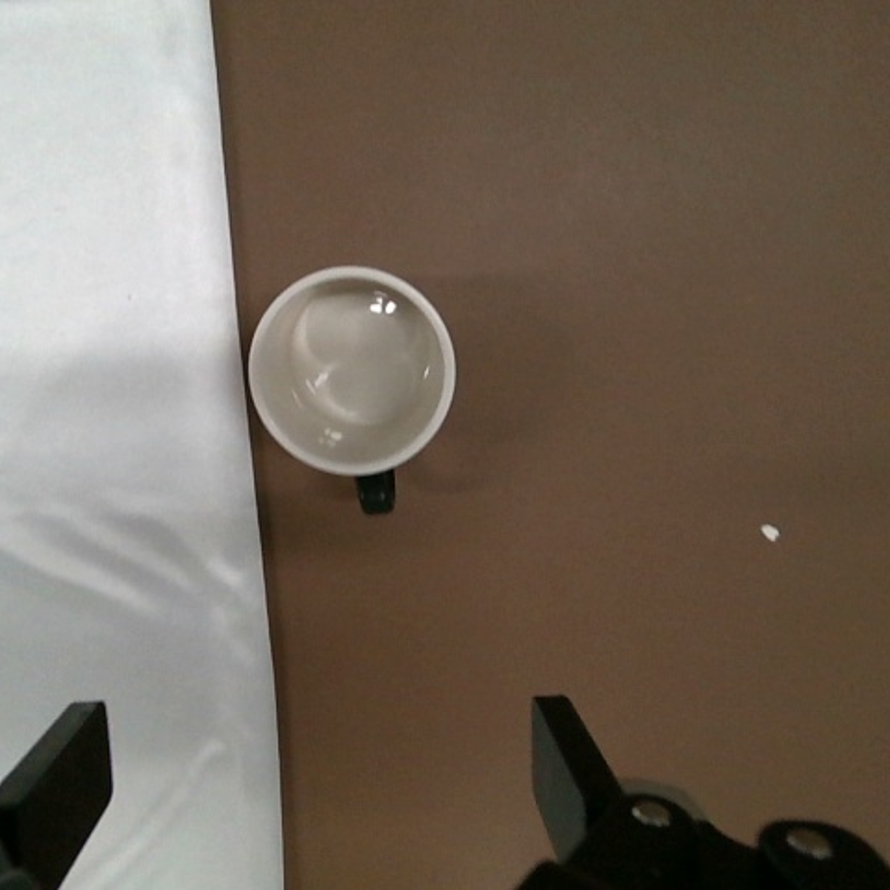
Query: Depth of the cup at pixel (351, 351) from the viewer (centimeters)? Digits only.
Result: 40.9
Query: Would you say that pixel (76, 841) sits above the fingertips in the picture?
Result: no
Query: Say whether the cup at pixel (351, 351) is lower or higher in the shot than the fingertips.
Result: higher
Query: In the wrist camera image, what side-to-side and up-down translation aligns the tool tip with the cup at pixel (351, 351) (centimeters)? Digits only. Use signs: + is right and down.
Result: +0.3, -8.6
